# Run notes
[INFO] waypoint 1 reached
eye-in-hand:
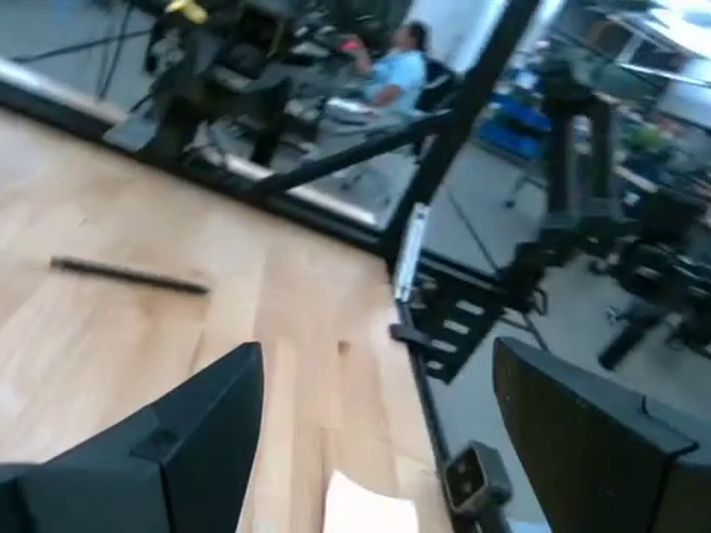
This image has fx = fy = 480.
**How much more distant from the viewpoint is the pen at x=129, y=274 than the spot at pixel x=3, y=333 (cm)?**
11.7 cm

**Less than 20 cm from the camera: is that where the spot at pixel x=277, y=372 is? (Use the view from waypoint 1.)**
nope

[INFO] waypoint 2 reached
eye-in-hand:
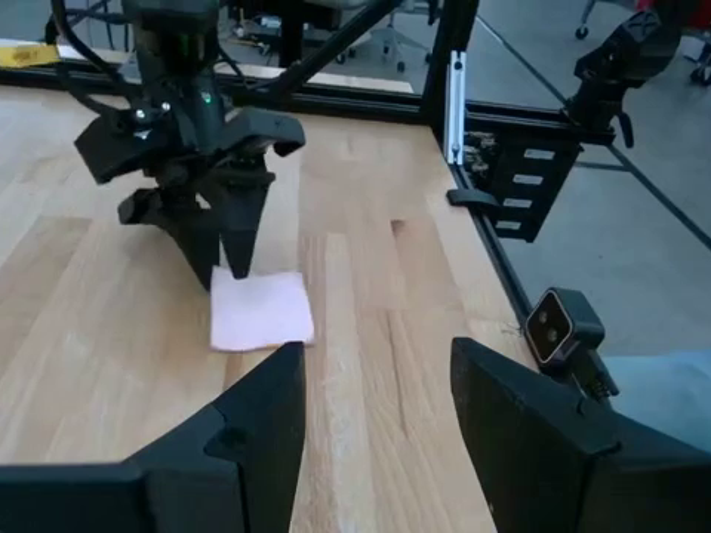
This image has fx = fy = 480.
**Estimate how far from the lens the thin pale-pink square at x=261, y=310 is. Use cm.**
36.8 cm

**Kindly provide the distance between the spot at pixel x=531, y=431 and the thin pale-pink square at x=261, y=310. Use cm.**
31.2 cm

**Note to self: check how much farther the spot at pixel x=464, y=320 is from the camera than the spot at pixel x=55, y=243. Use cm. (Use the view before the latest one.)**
37.6 cm

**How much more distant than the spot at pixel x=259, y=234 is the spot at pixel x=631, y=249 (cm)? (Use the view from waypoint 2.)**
169.9 cm

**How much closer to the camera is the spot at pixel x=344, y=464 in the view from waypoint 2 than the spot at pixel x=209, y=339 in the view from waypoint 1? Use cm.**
14.9 cm

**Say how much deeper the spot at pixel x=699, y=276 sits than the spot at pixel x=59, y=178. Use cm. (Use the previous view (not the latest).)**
8.6 cm

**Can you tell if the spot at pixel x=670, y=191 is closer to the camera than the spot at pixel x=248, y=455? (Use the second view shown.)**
nope

